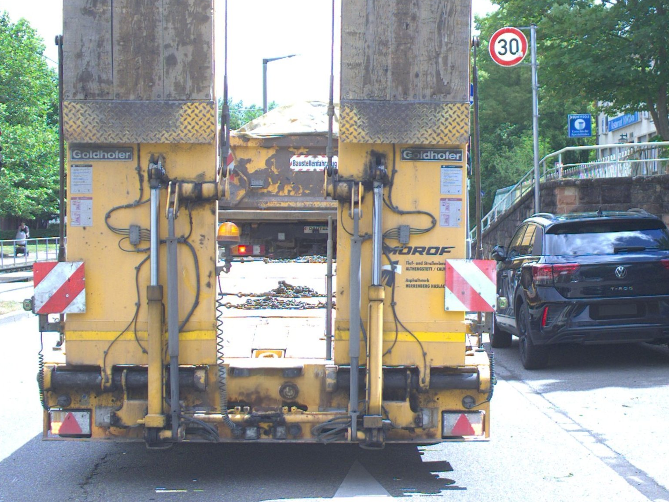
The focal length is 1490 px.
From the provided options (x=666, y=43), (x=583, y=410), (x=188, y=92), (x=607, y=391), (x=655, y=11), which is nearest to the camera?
(x=188, y=92)

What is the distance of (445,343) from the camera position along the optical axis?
8.21 meters

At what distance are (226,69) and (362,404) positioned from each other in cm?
198

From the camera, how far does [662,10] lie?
2461 cm

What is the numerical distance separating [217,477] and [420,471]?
1.22 metres

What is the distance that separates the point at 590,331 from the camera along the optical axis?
14.4 meters

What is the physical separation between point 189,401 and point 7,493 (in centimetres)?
115

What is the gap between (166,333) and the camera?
8.13 m

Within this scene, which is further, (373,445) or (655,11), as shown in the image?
(655,11)

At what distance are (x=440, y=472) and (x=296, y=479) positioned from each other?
0.89 metres

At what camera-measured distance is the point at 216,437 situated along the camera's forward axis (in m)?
8.09

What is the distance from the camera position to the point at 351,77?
810 cm

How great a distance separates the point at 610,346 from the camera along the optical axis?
14.5m

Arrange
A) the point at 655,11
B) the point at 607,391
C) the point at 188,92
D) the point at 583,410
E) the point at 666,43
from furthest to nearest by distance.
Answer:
1. the point at 655,11
2. the point at 666,43
3. the point at 607,391
4. the point at 583,410
5. the point at 188,92

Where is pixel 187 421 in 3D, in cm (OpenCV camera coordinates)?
(-81, 94, 820)

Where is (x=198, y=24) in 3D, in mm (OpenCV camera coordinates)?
(-738, -1221, 8074)

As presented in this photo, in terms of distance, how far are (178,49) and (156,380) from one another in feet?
5.88

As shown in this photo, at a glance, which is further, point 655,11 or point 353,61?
point 655,11

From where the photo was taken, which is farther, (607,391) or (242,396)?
(607,391)

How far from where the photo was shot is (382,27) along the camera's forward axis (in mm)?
8109

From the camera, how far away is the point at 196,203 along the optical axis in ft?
26.9

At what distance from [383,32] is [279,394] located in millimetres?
2100

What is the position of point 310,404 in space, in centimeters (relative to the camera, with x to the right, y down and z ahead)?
(-14, 87, 843)
